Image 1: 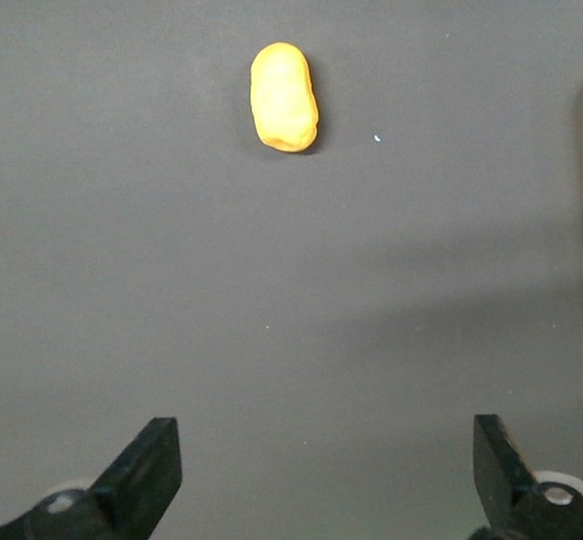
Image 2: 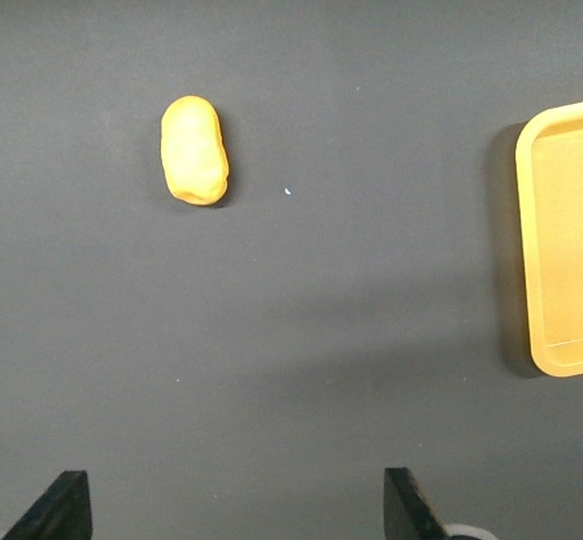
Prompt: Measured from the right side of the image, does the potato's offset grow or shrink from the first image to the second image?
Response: grow

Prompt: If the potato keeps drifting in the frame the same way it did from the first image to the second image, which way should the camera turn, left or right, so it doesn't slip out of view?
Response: left

